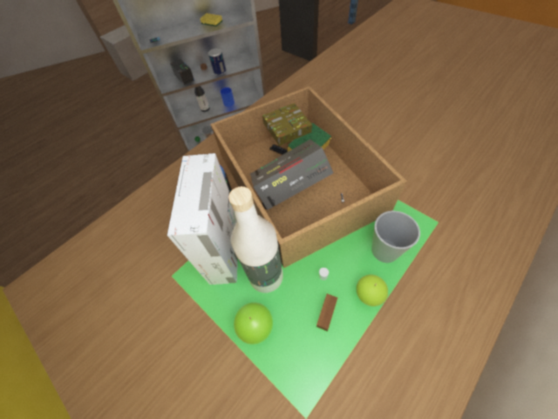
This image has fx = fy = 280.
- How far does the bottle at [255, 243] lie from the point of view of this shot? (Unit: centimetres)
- 43.3 cm
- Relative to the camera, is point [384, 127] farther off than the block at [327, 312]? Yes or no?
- yes
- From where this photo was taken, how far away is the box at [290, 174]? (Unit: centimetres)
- 59.9 cm
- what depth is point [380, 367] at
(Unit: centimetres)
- 51.1 cm
